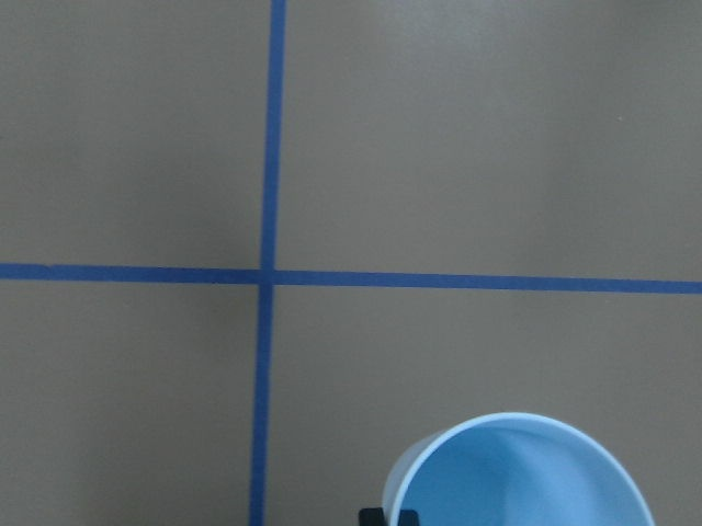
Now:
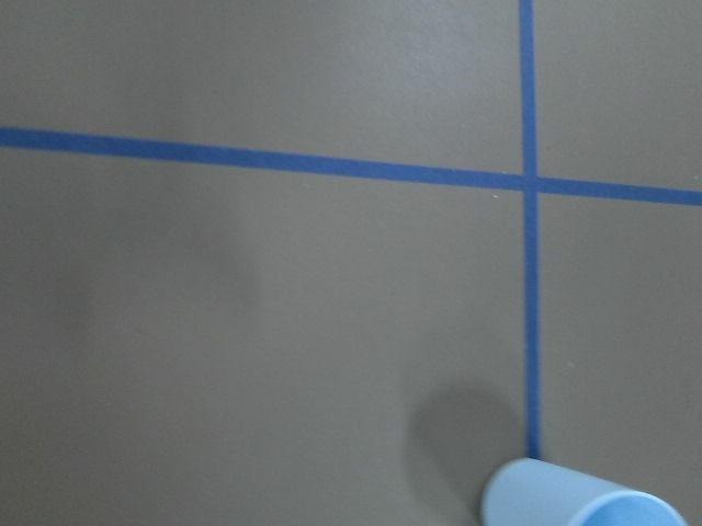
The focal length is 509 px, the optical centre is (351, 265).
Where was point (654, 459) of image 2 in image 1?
out of view
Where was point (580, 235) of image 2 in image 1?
out of view
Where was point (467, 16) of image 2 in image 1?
[662, 123]
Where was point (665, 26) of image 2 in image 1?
out of view
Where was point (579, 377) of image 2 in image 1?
out of view
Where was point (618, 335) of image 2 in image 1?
out of view
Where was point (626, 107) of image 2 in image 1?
out of view
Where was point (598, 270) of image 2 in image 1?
out of view
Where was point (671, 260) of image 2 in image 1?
out of view
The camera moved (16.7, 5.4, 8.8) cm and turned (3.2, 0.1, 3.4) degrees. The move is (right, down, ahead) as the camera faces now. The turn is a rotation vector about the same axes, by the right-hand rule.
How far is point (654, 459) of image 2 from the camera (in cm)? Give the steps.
In image 1: out of view, so can't triangulate
Estimated depth ≈ 32.7 cm
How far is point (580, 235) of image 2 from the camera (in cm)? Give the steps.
In image 1: out of view, so can't triangulate
Estimated depth ≈ 32.8 cm
